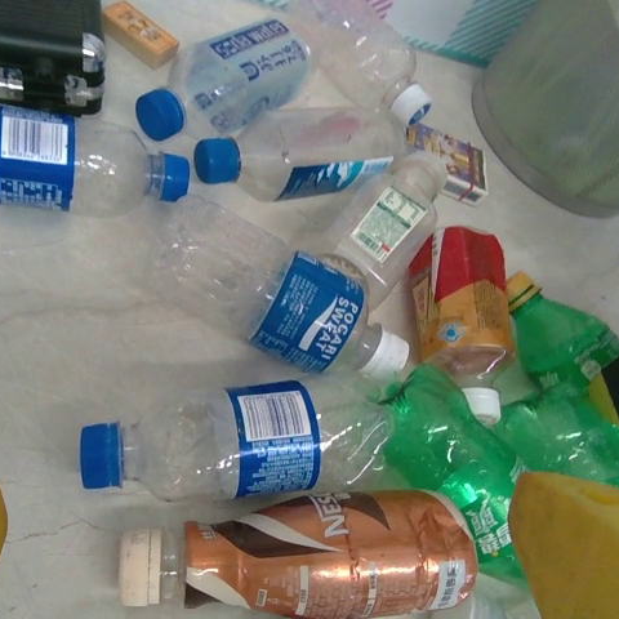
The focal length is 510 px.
**Does a leftward nudge carry the small printed box near x=467, y=186 toward the centre or away from the centre of the image?**
toward the centre

**If this photo were printed on thin paper and viewed from the printed side, on which side would the small printed box near x=467, y=186 be: left or right?**
right

